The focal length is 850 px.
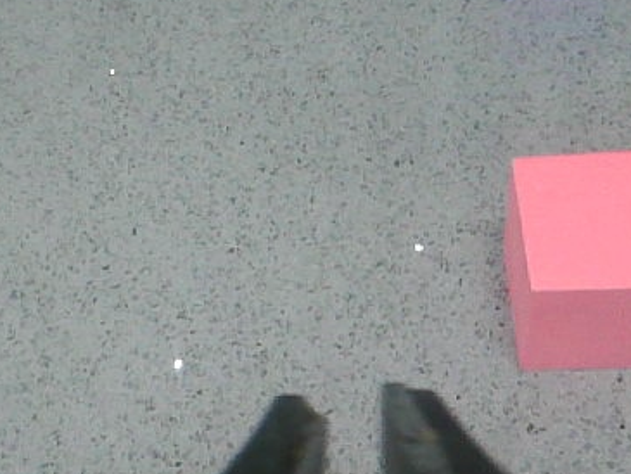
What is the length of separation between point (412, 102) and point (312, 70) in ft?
0.193

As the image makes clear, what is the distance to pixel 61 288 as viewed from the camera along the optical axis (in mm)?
384

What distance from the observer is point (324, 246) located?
0.379 meters

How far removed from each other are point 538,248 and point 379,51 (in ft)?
0.631

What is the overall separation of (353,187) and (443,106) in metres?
0.066

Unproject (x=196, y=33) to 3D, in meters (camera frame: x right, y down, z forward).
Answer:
(-0.066, -0.112, 0.475)

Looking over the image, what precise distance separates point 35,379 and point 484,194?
211 millimetres

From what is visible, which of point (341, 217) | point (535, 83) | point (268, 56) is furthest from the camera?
point (268, 56)

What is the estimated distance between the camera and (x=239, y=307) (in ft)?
1.198

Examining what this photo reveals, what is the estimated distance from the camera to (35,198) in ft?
1.371

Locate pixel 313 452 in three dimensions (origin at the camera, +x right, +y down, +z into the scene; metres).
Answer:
(0.000, 0.027, 0.106)

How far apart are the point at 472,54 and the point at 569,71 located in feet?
0.164

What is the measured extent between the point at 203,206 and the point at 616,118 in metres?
0.201

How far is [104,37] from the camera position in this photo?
1.582ft

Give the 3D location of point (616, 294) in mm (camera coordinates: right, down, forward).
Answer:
(101, 19, 282)

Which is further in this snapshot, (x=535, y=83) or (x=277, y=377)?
(x=535, y=83)

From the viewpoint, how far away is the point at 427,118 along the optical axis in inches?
16.41

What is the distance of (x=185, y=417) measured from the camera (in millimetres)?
338

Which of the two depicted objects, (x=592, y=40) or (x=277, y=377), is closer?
(x=277, y=377)

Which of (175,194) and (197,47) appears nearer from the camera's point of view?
(175,194)

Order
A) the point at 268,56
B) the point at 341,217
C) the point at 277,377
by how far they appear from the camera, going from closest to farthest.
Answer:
1. the point at 277,377
2. the point at 341,217
3. the point at 268,56

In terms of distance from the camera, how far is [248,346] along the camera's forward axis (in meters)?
0.353

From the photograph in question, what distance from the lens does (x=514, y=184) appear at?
0.311 metres
